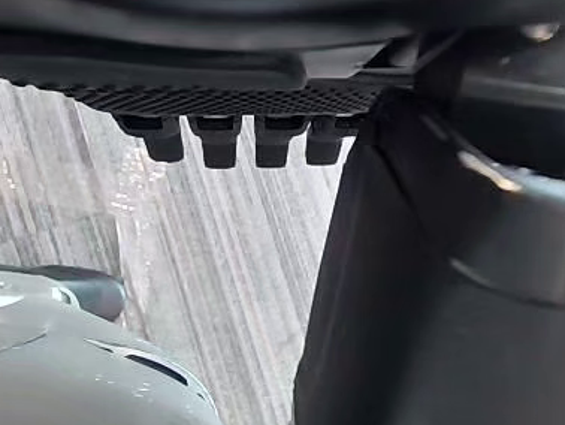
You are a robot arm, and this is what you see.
### Roughly how far is the spot at (124, 102) from the spot at (82, 29) in the actual scene?
0.035 meters

### Is the spot at (124, 104) farther from the camera than the spot at (82, 60), or is it the other way around?
the spot at (124, 104)

### which is deeper the spot at (450, 29) or the spot at (124, 102)
the spot at (124, 102)

### Please compute the straight-line distance between the spot at (57, 126) and the spot at (124, 104).
0.499 meters

### Which is more close to camera, the spot at (57, 126) or the spot at (47, 418)?
the spot at (47, 418)

### What is the Euclidean distance between the spot at (450, 29) and the spot at (82, 60)?
0.050 meters

### Could you estimate how far the spot at (82, 29) is from the camera?
0.055 meters

